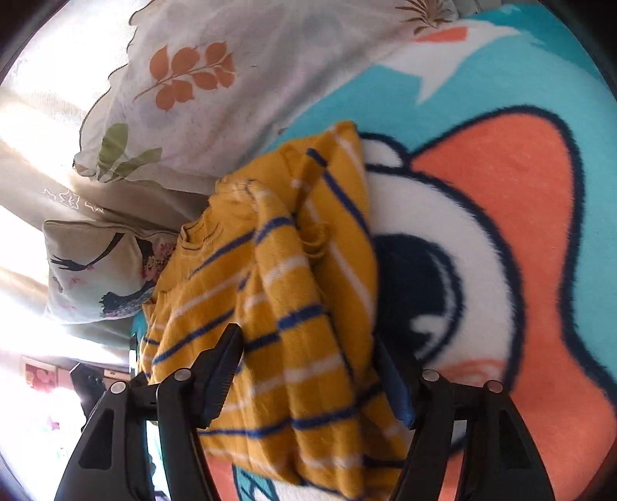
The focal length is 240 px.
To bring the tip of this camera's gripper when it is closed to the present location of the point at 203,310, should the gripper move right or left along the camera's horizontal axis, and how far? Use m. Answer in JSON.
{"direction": "left", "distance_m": 0.072}

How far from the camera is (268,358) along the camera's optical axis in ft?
0.360

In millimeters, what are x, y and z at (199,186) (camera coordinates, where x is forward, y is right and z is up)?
(284, -142, 104)

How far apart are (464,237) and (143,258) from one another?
17.27 inches

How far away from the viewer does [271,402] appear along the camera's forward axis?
0.334 feet

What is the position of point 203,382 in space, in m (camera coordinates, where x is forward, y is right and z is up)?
(0.073, -0.037, -0.043)

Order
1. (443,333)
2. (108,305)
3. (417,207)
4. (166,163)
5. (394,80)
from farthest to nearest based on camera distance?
(108,305), (166,163), (394,80), (417,207), (443,333)

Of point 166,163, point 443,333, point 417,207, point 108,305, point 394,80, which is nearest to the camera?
point 443,333

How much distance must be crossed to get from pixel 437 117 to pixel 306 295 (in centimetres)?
13.8

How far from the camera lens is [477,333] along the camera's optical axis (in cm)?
8.0

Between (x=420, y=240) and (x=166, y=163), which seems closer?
(x=420, y=240)

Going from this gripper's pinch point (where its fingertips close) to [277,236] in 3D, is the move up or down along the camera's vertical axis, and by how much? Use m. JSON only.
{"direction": "up", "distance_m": 0.051}

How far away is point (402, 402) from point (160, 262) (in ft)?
1.432

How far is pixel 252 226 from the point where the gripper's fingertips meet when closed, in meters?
0.080

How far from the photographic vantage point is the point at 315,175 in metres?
0.149

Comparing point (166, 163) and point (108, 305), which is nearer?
point (166, 163)

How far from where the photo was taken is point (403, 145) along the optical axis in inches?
5.12

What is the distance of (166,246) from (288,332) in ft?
1.237

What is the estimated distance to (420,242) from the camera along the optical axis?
110mm

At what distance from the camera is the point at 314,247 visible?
12.8 cm

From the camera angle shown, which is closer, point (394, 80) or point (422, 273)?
point (422, 273)

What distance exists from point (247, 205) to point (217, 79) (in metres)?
0.120

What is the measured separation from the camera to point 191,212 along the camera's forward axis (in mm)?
363

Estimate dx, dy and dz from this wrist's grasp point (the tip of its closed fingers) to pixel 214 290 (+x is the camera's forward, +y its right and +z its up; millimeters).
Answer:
(27, -64, 18)

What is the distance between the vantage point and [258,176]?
17.8cm

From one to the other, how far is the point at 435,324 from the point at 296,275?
7.0 centimetres

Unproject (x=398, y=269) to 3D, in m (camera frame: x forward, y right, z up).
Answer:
(0.115, 0.048, -0.003)
